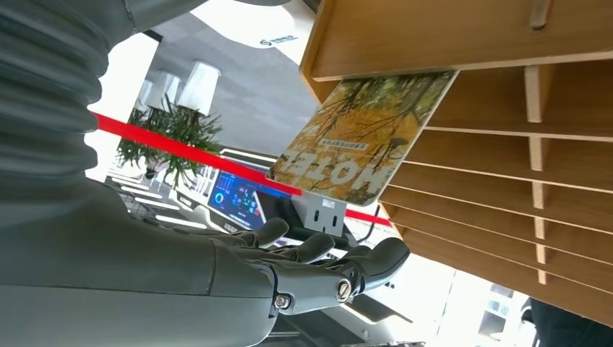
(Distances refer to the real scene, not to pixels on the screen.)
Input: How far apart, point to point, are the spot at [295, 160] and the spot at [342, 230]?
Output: 140 cm
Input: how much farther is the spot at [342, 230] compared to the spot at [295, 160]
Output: 136 cm
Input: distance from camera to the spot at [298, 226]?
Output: 133 cm
